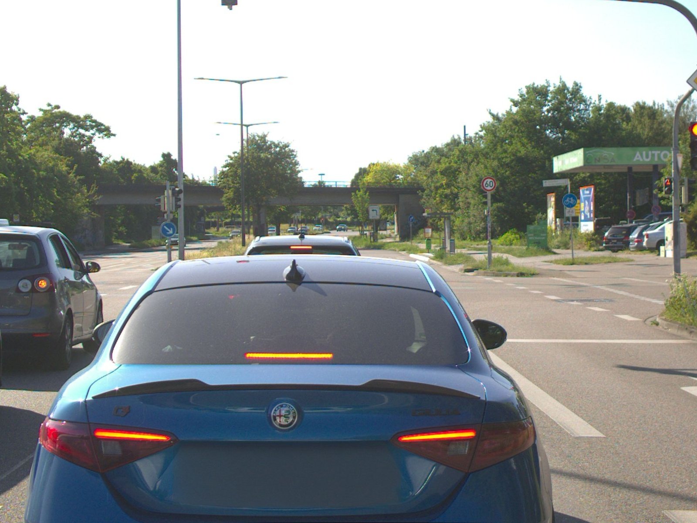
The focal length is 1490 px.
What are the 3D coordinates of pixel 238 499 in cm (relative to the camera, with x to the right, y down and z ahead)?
(-34, 74, 465)

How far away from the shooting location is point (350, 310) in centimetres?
523

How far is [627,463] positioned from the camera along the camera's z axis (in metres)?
10.1

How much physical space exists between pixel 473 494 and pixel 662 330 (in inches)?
761

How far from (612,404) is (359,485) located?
9.29 metres

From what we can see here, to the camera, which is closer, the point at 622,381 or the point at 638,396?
the point at 638,396

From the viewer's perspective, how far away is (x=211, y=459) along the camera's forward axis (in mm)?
4603

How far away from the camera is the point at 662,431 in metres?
11.7

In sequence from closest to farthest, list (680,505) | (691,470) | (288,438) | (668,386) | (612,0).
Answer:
(288,438) < (680,505) < (691,470) < (668,386) < (612,0)

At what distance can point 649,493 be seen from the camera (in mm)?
8940

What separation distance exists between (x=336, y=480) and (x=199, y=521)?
1.44 feet

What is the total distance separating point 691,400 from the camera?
14.0 metres

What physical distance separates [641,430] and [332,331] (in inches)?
285

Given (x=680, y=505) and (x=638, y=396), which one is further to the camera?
(x=638, y=396)

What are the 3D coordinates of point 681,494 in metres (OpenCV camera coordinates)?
(1.97, 1.37, 8.84)

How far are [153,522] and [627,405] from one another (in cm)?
955

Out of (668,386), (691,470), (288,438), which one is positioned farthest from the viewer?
(668,386)

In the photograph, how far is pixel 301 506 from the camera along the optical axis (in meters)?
4.59

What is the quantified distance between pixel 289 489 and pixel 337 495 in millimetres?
157

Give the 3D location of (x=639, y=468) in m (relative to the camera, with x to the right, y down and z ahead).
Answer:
(1.92, 1.36, 9.83)

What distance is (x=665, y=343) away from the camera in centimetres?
2081

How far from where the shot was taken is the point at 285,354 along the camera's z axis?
4740 mm

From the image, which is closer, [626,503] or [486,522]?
[486,522]
